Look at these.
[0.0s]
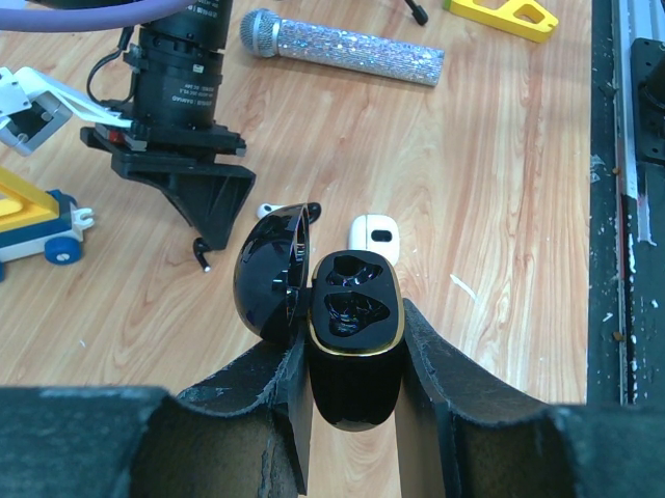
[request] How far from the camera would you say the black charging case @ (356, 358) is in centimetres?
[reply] That's 9.5 centimetres.
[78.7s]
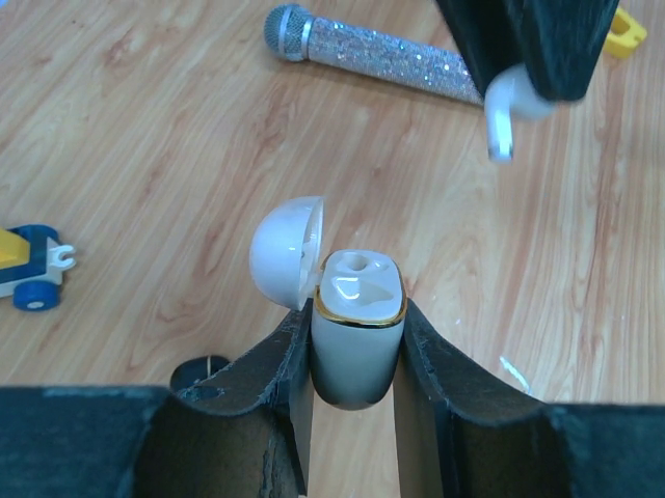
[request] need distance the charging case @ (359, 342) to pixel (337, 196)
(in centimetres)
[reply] approx 29.5 centimetres
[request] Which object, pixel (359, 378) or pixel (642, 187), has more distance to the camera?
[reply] Pixel (642, 187) lies farther out.
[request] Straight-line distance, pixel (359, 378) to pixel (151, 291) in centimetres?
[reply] approx 29.0 centimetres
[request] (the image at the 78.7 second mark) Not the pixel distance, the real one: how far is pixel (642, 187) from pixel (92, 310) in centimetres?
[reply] Close to 46.9 centimetres.
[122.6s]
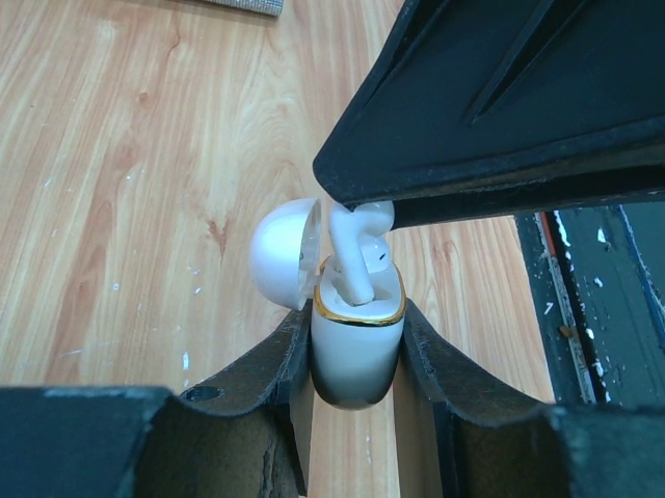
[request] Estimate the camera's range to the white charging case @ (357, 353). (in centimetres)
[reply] Close to 10.0 centimetres.
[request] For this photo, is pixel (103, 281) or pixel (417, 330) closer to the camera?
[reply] Pixel (417, 330), by the look of it.
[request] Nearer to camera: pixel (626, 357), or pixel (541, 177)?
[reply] I'd say pixel (541, 177).
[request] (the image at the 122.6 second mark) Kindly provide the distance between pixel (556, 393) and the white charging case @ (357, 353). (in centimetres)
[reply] About 22.8 centimetres apart.
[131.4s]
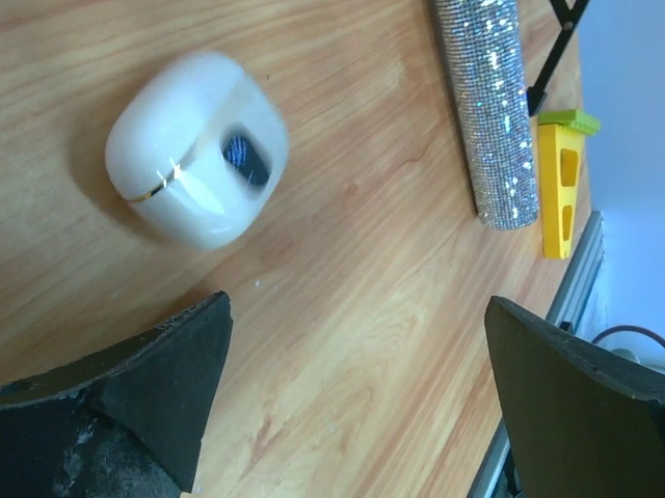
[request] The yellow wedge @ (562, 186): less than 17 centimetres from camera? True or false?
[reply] False.
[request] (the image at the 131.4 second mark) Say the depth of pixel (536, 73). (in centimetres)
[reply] Roughly 37.5 centimetres.
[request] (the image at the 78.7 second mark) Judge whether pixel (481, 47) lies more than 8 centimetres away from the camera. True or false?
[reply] True.
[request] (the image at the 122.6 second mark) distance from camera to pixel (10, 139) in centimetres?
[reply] Somewhere near 26.6 centimetres.
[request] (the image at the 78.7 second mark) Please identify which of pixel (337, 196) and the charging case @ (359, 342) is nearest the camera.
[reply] The charging case @ (359, 342), by the look of it.
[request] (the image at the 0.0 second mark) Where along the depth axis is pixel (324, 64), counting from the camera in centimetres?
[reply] Somewhere near 53.2 centimetres.
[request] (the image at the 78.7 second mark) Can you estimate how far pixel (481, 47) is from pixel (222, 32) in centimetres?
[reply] Approximately 42.6 centimetres.
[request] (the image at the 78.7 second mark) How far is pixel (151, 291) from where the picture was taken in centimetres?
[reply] Close to 35.4 centimetres.
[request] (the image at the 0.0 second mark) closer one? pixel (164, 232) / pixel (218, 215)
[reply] Closer: pixel (218, 215)
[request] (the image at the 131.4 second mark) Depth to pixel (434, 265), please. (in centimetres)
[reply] About 26.4 centimetres.
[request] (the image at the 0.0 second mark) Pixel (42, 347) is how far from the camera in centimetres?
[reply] About 37.8 centimetres.
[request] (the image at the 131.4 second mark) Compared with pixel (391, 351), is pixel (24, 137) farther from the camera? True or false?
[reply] False.
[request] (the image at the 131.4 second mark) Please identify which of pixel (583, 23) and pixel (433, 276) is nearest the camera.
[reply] Pretty sure it's pixel (433, 276).
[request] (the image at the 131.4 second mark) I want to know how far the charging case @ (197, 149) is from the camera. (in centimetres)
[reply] Around 11.6 centimetres.
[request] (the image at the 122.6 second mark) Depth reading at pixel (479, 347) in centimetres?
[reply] I'd say 26.5 centimetres.
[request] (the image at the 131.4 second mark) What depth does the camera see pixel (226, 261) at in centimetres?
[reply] Pixel (226, 261) sits about 15.7 centimetres away.
